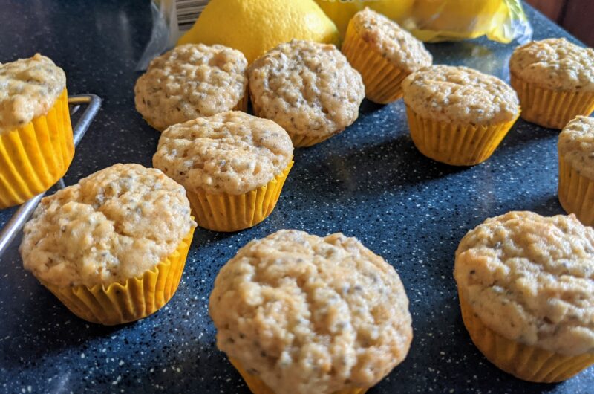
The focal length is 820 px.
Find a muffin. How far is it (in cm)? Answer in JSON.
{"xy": [310, 314], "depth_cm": 26.4}
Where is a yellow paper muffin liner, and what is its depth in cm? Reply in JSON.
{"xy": [127, 291], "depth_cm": 29.2}
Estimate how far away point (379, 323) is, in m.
0.27
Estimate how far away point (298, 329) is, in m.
0.26
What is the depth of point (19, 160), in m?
0.33
